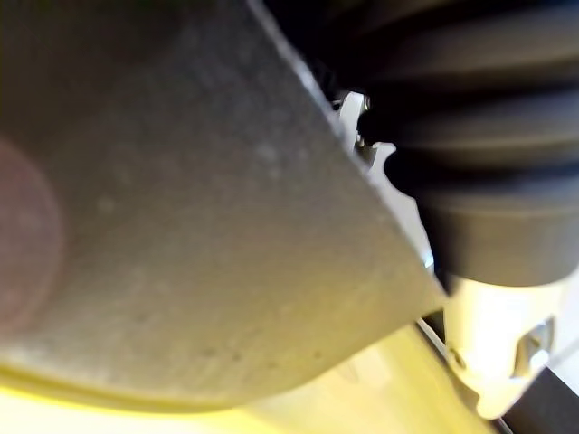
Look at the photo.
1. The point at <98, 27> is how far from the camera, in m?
About 0.037 meters.
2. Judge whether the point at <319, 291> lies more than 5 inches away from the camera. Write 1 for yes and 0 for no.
0
